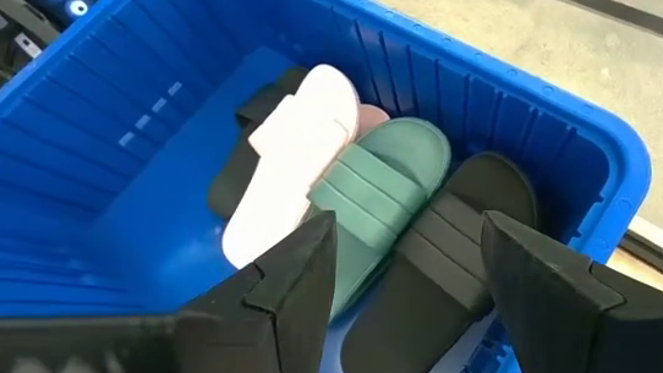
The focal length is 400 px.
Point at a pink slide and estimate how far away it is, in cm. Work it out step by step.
Position in the image: (318, 119)
Edges: (222, 241), (352, 87)
Size in the image = sqrt((352 - 222)**2 + (241 - 87)**2) = 202 px
Real size ~ 22.4 cm
Distance = focal length * real size / size in the image = 400 * 22.4 / 202 = 44.4 cm
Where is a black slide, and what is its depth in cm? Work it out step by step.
Position in the image: (231, 180)
Edges: (210, 209), (278, 79)
Size in the image = sqrt((278 - 210)**2 + (209 - 79)**2) = 147 px
Real size ~ 19.7 cm
Distance = focal length * real size / size in the image = 400 * 19.7 / 147 = 53.6 cm
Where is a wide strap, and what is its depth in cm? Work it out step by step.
Position in the image: (376, 198)
Edges: (329, 168), (406, 225)
Size in the image = sqrt((406 - 329)**2 + (225 - 168)**2) = 96 px
Real size ~ 9.4 cm
Distance = focal length * real size / size in the image = 400 * 9.4 / 96 = 39.2 cm
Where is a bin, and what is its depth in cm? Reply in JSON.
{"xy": [115, 130], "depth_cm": 52.6}
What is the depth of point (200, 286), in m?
0.506
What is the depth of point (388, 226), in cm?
36.4
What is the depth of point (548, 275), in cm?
7.4
